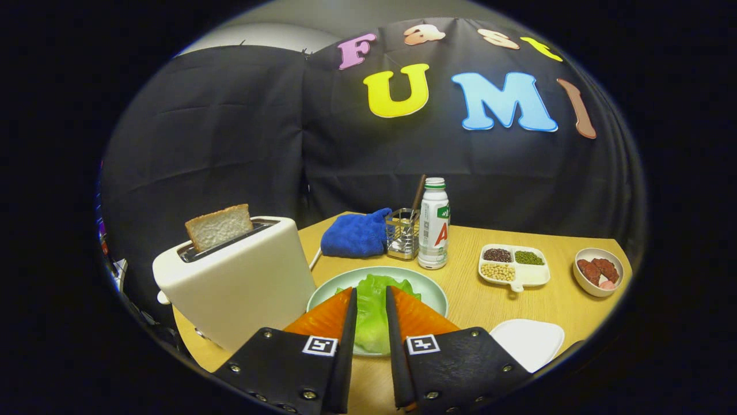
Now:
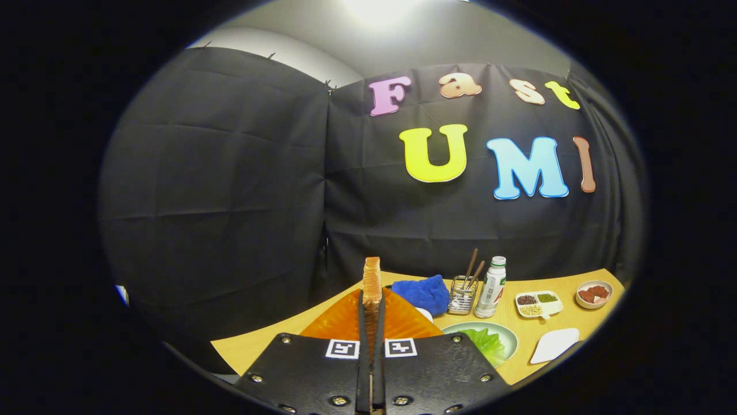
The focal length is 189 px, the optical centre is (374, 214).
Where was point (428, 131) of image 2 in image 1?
[390, 73]
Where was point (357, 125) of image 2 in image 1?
[327, 79]
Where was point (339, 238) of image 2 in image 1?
[315, 183]
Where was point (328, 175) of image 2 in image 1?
[305, 126]
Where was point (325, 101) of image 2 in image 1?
[302, 65]
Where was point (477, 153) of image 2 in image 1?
[442, 88]
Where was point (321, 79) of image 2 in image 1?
[298, 49]
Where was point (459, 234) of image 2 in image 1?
[425, 169]
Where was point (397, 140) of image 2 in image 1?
[361, 85]
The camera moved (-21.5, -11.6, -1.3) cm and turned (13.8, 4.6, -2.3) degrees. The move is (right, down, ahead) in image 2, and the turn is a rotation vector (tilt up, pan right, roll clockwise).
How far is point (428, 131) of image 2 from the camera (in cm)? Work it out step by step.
Match in image 1: (390, 73)
Lens distortion: too large to triangulate
Estimated depth: about 81.9 cm
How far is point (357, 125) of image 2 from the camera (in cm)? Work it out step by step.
Match in image 1: (327, 79)
Lens distortion: too large to triangulate
Estimated depth: about 101.3 cm
